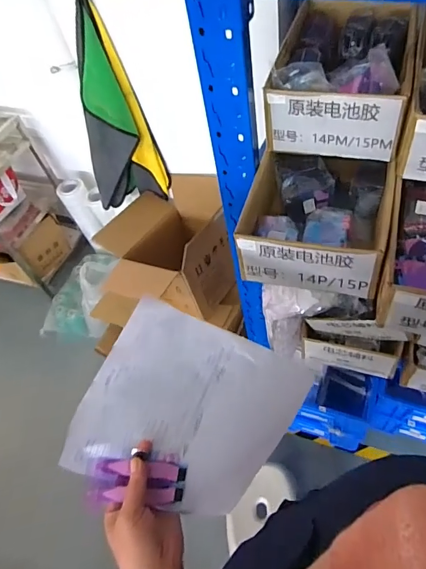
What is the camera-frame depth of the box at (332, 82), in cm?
74.1
